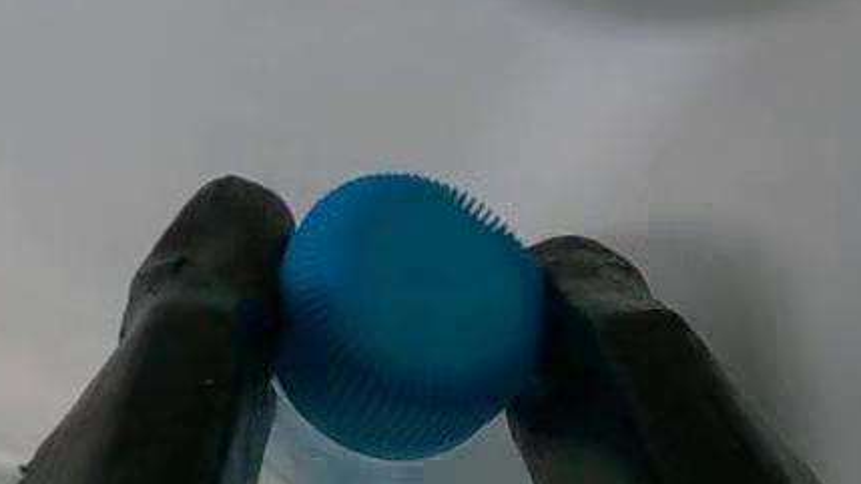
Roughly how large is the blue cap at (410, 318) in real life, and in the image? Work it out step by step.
Actual span: about 3.0 cm
Opposite edges: (405, 459), (417, 176)
Apparent span = sqrt((417 - 405)^2 + (459 - 176)^2) = 283 px
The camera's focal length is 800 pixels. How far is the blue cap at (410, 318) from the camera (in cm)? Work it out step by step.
Distance from the camera = focal length * actual span / apparent span = 800 * 3.0 / 283 = 8.5 cm
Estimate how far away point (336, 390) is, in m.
0.081
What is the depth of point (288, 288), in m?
0.084
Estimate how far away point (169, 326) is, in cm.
6.8
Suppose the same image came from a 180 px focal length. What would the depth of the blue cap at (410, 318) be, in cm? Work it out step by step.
Distance from the camera = focal length * actual span / apparent span = 180 * 3.0 / 283 = 1.9 cm
